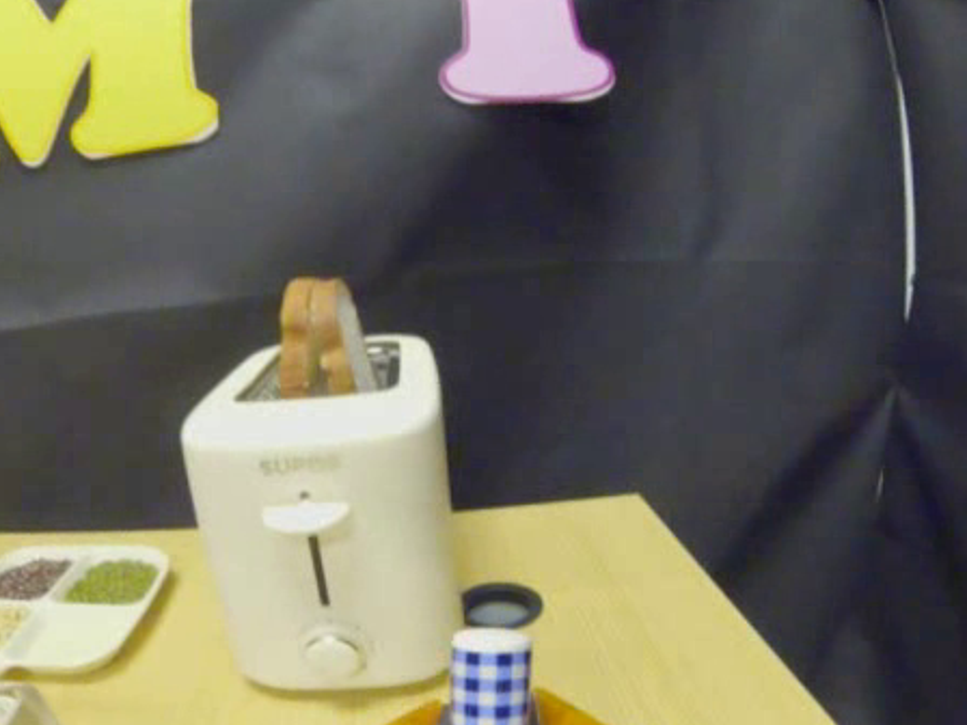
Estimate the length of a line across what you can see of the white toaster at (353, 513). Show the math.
True size ≈ 12.2 cm
Edges: (199, 529), (451, 504)
Size in the image = √((451 − 199)² + (529 − 504)²) = 253 px
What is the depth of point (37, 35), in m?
0.450
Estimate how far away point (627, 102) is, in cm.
57.3
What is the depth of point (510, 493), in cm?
67.1
